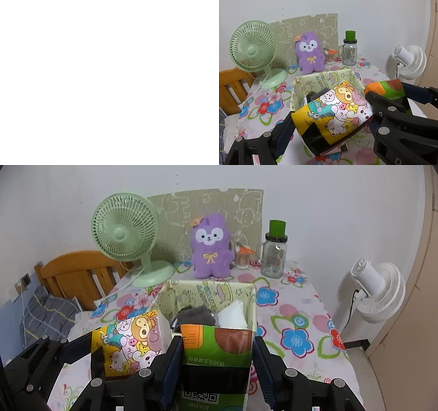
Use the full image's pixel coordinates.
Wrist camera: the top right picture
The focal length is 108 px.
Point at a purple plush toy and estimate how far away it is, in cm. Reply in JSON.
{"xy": [310, 52], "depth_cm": 50.4}
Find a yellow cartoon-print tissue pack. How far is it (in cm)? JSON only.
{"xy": [340, 106], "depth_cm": 10.2}
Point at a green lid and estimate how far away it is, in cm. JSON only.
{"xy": [350, 36], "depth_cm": 49.7}
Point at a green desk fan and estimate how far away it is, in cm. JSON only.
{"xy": [253, 48], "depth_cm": 30.1}
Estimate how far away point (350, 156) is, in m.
0.22
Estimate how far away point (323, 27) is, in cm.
55.5
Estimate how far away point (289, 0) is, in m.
0.41
